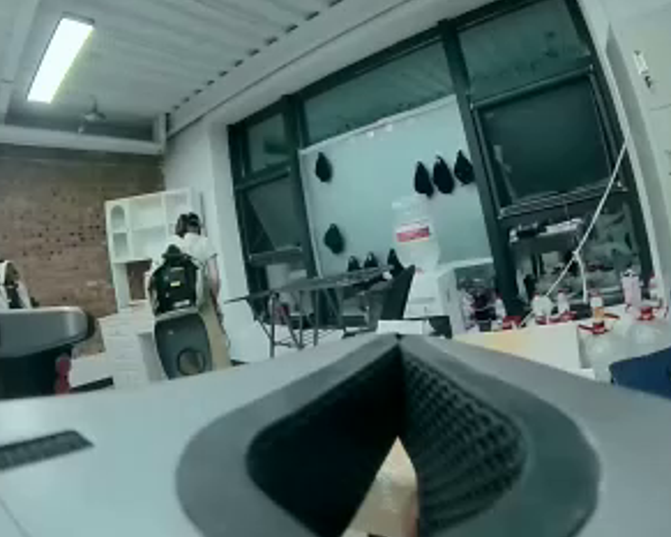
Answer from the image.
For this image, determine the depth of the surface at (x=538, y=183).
7.0 feet

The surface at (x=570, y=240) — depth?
6.6 feet

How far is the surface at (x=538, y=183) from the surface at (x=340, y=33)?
6.2 feet

